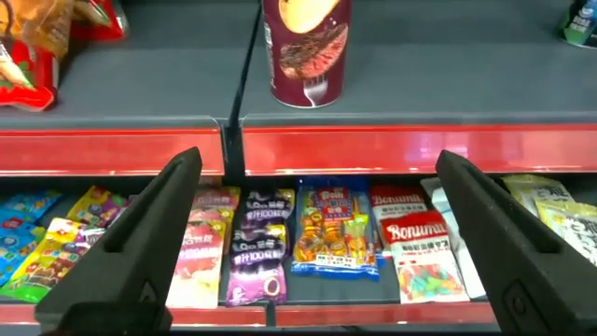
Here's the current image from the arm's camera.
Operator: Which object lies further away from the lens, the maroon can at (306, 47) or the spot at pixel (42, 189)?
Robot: spot at pixel (42, 189)
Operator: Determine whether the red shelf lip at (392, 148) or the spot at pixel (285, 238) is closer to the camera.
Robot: red shelf lip at (392, 148)
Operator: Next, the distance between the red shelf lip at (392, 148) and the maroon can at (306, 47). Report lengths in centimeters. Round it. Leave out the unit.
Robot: 10
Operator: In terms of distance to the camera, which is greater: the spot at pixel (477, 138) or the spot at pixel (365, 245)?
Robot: spot at pixel (365, 245)
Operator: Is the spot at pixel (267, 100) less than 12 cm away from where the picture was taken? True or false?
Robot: False
